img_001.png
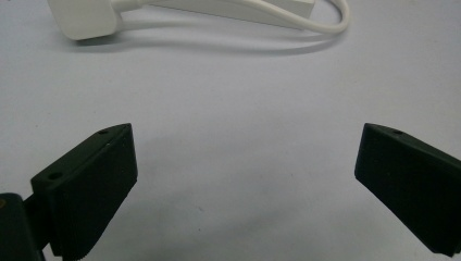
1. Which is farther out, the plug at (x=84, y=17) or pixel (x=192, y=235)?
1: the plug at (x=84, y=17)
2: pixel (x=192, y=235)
1
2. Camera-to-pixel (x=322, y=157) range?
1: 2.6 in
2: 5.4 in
2
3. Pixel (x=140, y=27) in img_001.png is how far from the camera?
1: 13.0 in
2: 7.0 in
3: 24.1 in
2
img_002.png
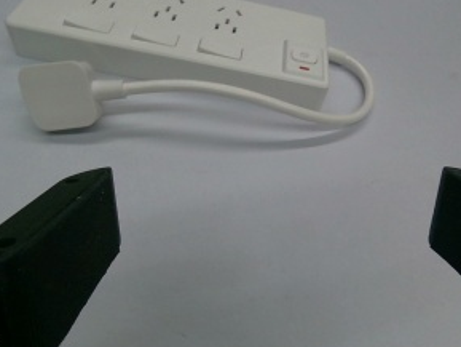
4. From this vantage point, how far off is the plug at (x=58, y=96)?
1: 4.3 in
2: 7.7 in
2
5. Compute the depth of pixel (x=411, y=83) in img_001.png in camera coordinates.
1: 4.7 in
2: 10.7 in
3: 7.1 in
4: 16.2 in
3
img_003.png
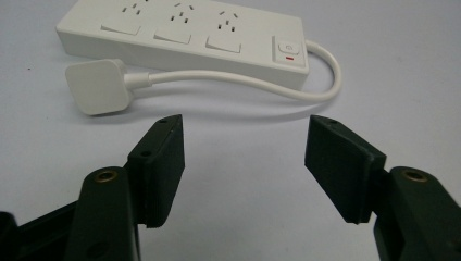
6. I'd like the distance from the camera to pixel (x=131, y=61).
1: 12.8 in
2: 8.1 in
2
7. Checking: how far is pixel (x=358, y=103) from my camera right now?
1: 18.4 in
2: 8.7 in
2
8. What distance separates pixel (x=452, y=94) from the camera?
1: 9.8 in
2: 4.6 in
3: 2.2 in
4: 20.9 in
1
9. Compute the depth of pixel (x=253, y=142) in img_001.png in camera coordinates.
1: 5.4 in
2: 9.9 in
1
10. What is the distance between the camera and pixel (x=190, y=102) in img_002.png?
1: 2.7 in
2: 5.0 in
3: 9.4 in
3
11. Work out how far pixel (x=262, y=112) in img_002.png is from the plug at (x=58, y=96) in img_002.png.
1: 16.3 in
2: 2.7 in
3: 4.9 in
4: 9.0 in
3
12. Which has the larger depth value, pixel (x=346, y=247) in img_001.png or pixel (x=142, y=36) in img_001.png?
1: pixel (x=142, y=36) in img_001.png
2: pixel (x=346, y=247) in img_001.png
1
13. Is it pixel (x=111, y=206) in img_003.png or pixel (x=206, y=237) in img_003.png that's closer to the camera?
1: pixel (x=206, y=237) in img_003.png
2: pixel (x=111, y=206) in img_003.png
2
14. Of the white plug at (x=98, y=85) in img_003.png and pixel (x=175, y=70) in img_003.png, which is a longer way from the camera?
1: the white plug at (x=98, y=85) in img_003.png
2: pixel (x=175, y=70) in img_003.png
2
